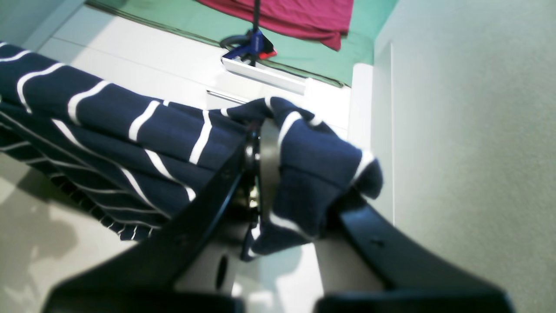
1. 1400mm — is the blue clamp @ (254, 43) closer than that to the camera?
yep
2. depth from camera for pixel (300, 88)
646mm
3. Tell me the distance from the viewpoint to pixel (536, 133).
244mm
4. Which is farther out, pixel (389, 138) or pixel (350, 23)?
pixel (350, 23)
5. Estimate how far pixel (350, 23) lies from pixel (300, 88) in the physical scene.
365mm
6. Tell me how far into the scene pixel (512, 133) sits, measured from the camera.
270mm
7. what's the real distance the blue clamp @ (254, 43) to pixel (512, 133)
550mm
8. How far away does pixel (468, 145) sit from the point where this was shot?
325mm
